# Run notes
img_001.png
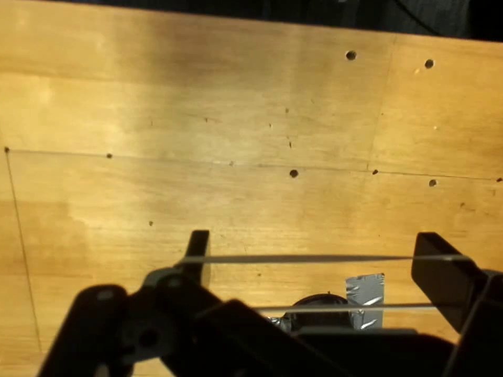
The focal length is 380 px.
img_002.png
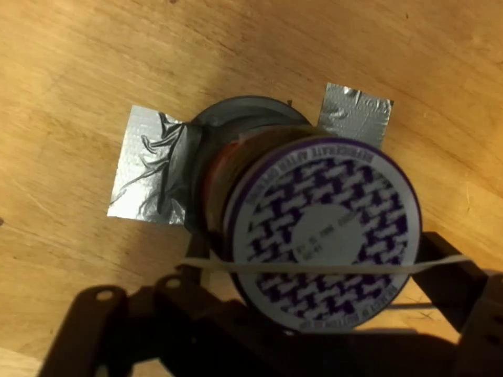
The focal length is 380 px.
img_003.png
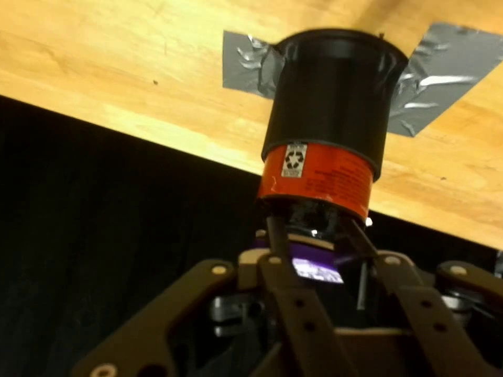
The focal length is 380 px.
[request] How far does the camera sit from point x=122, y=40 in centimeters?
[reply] 29.0
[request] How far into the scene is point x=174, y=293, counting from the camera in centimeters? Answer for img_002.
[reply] 10.8
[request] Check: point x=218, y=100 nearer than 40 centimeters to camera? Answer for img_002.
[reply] yes
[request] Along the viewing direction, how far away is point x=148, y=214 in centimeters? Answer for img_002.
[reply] 24.4
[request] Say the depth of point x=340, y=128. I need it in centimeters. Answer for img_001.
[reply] 40.3
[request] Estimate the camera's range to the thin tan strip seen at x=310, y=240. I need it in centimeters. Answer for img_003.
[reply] 21.8
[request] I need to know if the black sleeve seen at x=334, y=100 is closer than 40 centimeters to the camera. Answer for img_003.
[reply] yes
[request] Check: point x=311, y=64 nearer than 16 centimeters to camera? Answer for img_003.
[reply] no
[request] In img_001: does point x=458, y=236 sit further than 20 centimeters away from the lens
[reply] yes
